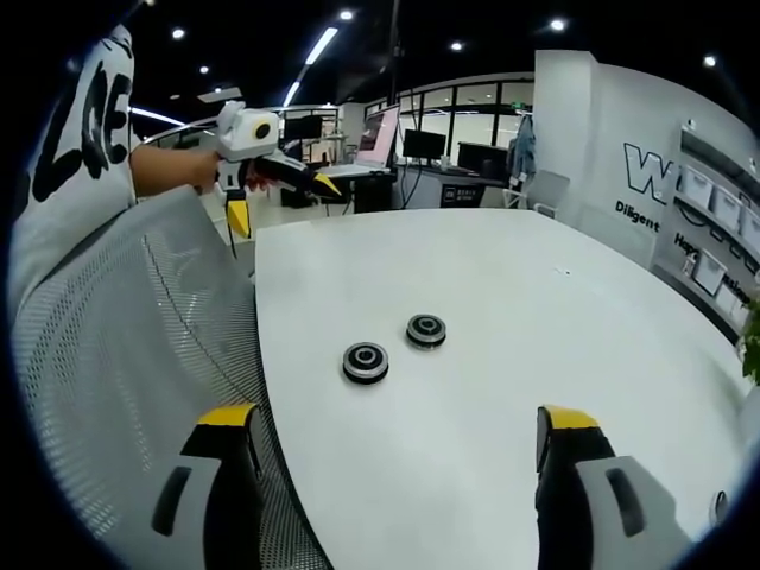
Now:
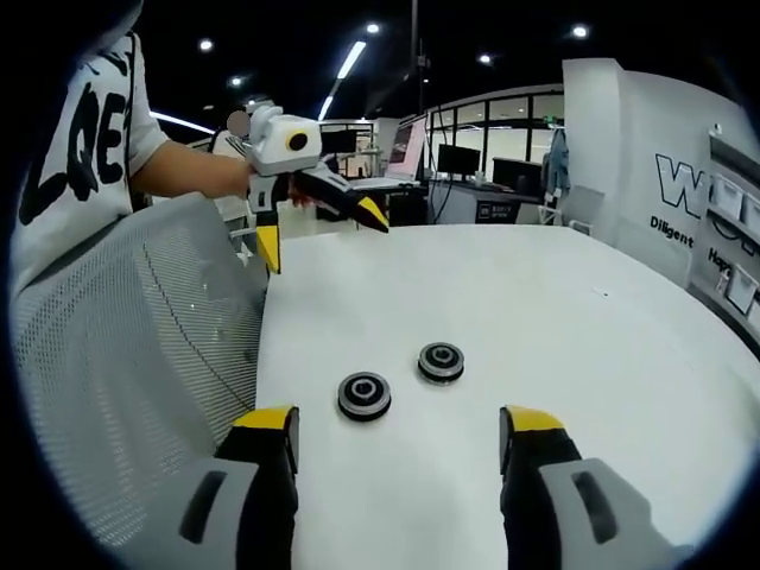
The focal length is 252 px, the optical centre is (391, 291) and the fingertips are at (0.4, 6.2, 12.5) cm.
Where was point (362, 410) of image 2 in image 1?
[365, 374]
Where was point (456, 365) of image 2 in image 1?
[439, 332]
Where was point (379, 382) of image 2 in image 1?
[378, 350]
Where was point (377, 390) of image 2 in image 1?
[377, 356]
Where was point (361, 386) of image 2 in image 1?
[363, 354]
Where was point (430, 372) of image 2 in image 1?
[417, 338]
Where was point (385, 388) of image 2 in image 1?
[383, 355]
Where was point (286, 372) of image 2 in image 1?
[288, 346]
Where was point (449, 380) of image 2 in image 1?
[434, 345]
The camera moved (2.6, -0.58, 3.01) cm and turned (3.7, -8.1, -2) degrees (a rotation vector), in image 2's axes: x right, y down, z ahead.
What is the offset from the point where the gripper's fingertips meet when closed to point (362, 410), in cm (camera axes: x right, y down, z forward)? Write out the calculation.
Same point in image 1: (365, 374)
Lens distortion: small
Corrected for the turn = (365, 374) rotated by (-3.7, 8.1, 2) degrees = (397, 392)
Shift in x = 397 - 362 = 35 px
Pixels from centre = 397 - 391 = 6 px
Depth = (focal length · move right - pixels from centre · move ahead) / shift = (252 · 2.6 - 6 · 3.01) / 35 = (655.2 - 18.06) / 35 = 637.14 / 35 = 18.2 cm
Right of the camera ≈ -2.3 cm
Down from the camera ≈ 9.4 cm
From the fingertips = (right, down, depth) - fingertips = (-2.3, 9.4, 18.2) - (0.4, 6.2, 12.5) = (-2.7, 3.2, 5.7) cm
Is that point where the fingertips would close? no
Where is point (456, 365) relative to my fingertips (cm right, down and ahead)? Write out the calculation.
Same point in image 1: (439, 332)
Lens distortion: too large to triangulate
Depth by eye ≈ 21.4 cm
Right of the camera ≈ 5.8 cm
Down from the camera ≈ 6.6 cm
From the fingertips = (right, down, depth) - fingertips = (5.8, 6.6, 21.4) - (0.4, 6.2, 12.5) = (5.4, 0.4, 8.9) cm
Is that point where the fingertips would close? no
